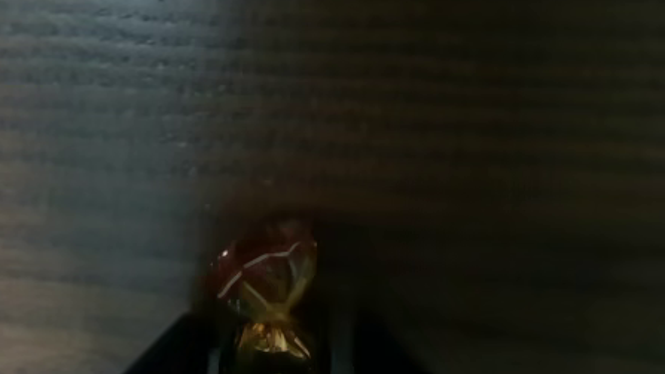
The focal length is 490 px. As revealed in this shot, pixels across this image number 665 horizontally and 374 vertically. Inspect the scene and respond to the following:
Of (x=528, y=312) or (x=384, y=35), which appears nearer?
(x=384, y=35)

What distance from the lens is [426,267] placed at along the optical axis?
9.4 cm

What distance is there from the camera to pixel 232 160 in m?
0.083

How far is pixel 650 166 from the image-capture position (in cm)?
8.6

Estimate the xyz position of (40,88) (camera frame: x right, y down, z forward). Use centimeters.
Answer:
(-4.8, -1.6, 7.6)

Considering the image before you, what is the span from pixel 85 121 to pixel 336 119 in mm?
43

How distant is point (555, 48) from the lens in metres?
0.077

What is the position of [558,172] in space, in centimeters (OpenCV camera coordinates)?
(3.8, -0.3, 8.6)

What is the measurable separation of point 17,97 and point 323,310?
0.068 metres

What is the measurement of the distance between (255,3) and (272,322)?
5.1 cm

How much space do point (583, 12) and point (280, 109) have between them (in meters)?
0.048

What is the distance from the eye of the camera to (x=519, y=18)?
0.075 m

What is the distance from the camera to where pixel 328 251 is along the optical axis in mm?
91

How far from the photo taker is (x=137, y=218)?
0.287ft

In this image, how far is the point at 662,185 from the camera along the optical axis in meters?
0.088

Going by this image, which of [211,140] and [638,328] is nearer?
[211,140]

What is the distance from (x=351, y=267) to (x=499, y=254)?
2.7cm

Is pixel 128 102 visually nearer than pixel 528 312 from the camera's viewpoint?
Yes

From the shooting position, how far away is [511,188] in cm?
8.7

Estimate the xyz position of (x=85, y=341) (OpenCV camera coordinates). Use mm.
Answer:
(-52, 33, 100)

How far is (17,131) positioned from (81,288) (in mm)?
33
